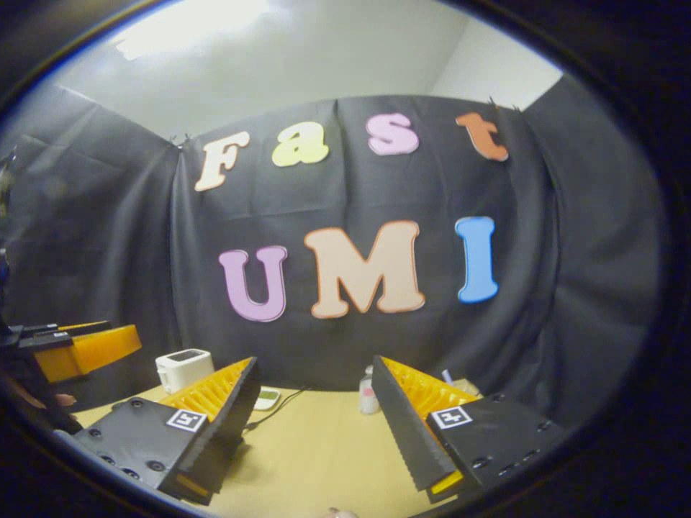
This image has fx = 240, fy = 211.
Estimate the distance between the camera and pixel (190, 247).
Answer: 80.1 centimetres
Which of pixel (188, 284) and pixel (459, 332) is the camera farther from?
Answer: Pixel (188, 284)
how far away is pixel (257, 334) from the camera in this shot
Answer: 76.2 centimetres
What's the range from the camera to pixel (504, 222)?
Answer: 67.8 centimetres
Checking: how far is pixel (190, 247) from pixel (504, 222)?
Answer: 121.8 centimetres
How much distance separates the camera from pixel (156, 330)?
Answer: 64.5 centimetres
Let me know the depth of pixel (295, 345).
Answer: 74.7 centimetres
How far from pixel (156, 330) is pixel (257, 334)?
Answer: 43.1 centimetres
